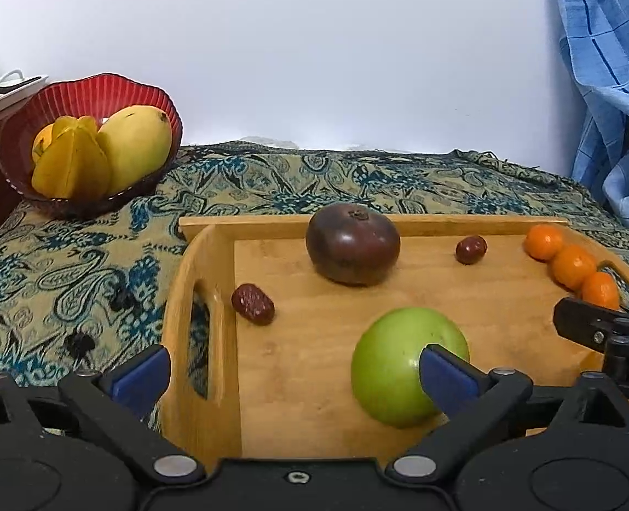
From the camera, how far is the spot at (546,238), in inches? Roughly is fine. About 13 in
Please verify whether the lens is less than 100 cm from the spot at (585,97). Yes
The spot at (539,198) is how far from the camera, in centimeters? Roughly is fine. About 50 cm
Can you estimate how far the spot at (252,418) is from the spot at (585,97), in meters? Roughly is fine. About 0.82 m
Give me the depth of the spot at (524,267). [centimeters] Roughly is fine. About 33 cm
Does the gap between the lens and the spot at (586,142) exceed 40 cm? Yes
